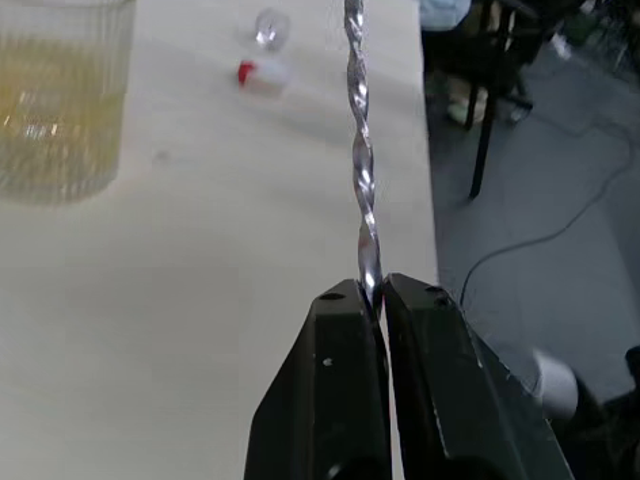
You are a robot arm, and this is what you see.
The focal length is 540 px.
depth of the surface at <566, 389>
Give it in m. The camera is 0.490 m from the surface at <566, 389>.
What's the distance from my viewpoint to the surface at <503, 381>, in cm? Roughly 6.7 cm from the viewpoint.
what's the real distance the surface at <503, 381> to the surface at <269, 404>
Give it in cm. ~3.0 cm
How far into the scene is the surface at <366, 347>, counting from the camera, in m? It's 0.071 m away.
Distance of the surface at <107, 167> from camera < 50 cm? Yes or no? yes
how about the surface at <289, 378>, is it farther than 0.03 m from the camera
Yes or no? yes
